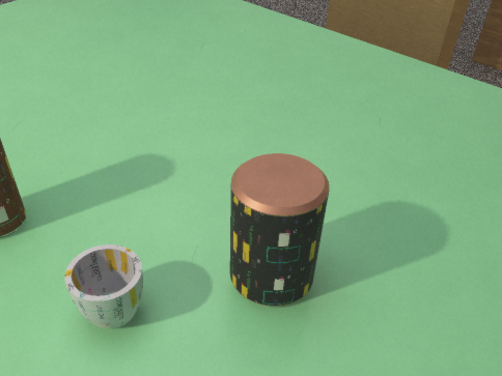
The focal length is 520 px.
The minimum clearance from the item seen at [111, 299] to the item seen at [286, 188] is 7.4 centimeters.
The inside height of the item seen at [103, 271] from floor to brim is 4.4 centimeters.
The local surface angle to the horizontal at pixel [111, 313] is 83°.
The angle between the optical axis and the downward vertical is 51°.
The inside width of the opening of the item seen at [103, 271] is 4.9 centimeters.
